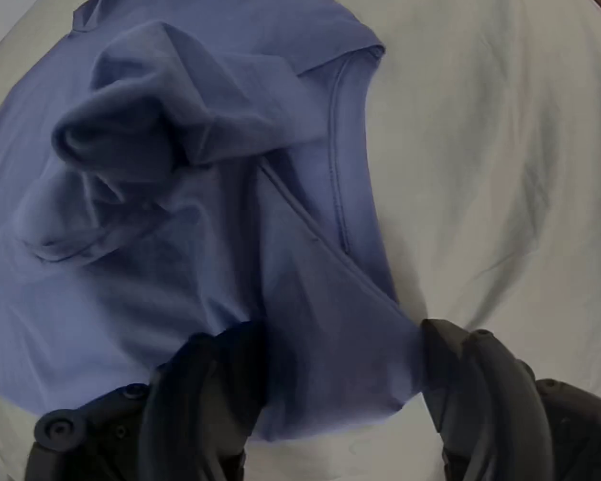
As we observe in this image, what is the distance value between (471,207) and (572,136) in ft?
0.293

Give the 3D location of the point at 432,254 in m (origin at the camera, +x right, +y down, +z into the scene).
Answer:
(0.050, 0.006, 0.096)

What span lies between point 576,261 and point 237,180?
0.544ft

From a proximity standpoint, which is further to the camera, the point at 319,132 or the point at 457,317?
the point at 319,132

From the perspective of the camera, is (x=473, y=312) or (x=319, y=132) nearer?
(x=473, y=312)

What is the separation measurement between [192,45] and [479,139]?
143 millimetres

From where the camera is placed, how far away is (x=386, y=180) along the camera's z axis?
10.2 centimetres

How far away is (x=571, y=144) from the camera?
0.293 feet

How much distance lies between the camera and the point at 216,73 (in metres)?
0.106

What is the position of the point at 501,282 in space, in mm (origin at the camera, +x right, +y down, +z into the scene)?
(81, 20, 90)

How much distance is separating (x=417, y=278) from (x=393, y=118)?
0.225 ft

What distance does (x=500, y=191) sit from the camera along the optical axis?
3.71 inches

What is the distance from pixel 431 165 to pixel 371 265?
4.8 cm

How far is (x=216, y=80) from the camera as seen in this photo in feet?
0.348

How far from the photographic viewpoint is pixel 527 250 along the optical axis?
90mm

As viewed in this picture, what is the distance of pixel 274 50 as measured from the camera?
0.403ft

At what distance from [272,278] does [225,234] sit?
0.086 feet

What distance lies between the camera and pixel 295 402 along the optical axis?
0.331 ft

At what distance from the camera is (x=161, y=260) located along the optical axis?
116 mm

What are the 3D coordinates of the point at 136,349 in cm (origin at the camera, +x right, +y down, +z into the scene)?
(-8.1, 5.4, 11.3)
